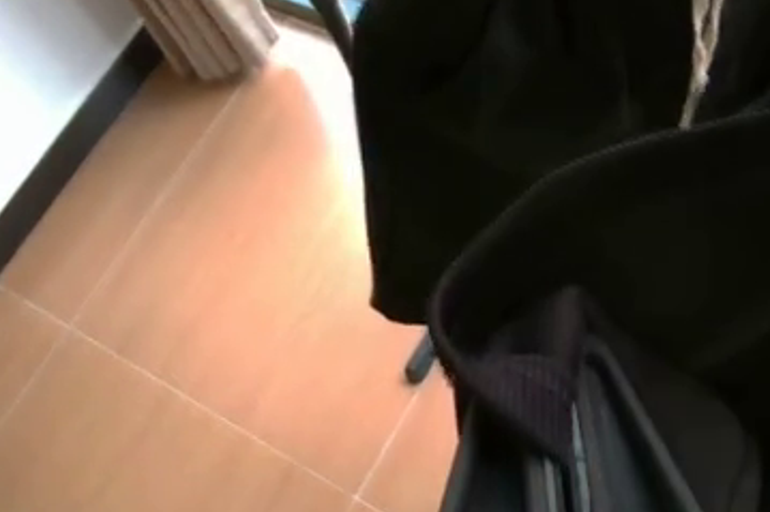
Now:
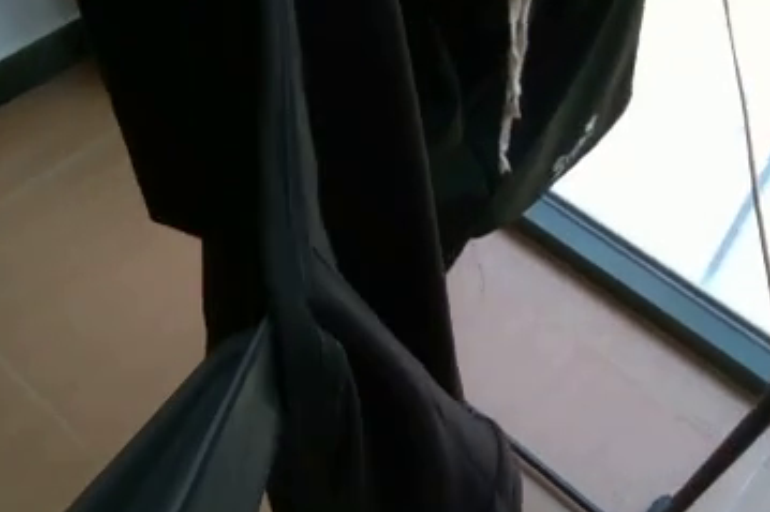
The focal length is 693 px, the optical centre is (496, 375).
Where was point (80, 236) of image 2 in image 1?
[207, 260]
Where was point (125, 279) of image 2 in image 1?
[261, 290]
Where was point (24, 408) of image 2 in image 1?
[218, 433]
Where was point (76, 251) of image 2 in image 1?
[208, 275]
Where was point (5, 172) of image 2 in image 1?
[119, 217]
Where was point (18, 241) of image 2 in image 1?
[154, 280]
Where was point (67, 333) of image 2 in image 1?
[229, 354]
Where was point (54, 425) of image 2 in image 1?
[249, 442]
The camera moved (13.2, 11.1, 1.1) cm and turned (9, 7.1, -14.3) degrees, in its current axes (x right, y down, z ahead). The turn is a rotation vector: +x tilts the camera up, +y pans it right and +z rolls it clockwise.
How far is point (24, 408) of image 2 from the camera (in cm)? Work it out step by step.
Match in image 1: (218, 433)
Lens distortion: too large to triangulate
Depth by eye: about 140.8 cm
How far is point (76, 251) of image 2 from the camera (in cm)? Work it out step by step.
Match in image 1: (208, 275)
Lens distortion: too large to triangulate
Depth by eye: about 158.9 cm
